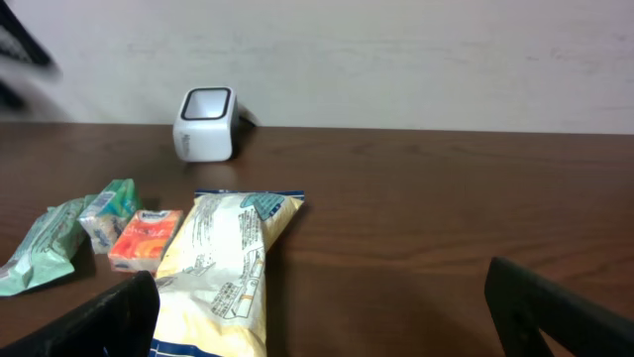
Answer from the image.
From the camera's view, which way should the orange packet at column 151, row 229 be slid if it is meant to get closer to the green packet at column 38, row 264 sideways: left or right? Left.
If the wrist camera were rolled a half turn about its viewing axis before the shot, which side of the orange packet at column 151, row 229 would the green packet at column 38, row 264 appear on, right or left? Right.
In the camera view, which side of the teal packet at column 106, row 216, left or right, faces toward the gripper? Right.
